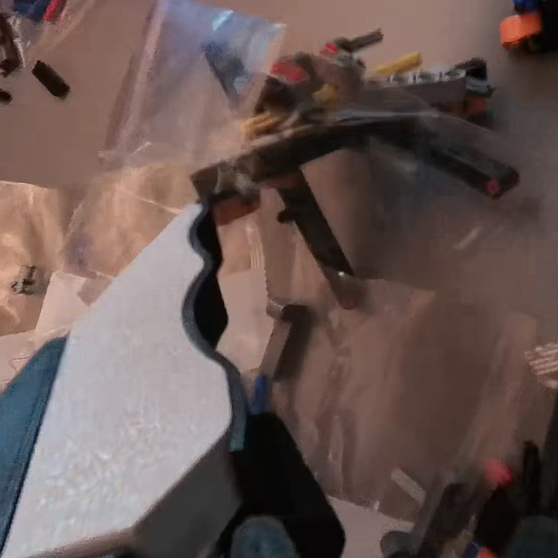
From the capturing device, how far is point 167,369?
8.7cm

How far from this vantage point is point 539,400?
162mm

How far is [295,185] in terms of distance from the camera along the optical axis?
18.3 centimetres

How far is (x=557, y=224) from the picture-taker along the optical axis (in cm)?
16.0

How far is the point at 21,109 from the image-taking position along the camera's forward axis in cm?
32.7

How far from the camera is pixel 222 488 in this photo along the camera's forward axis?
7.6cm

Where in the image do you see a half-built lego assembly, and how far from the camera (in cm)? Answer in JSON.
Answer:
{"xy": [353, 109], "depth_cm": 14.8}

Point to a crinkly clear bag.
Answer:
(197, 61)

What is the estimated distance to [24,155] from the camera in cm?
32.4

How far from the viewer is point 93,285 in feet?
0.910
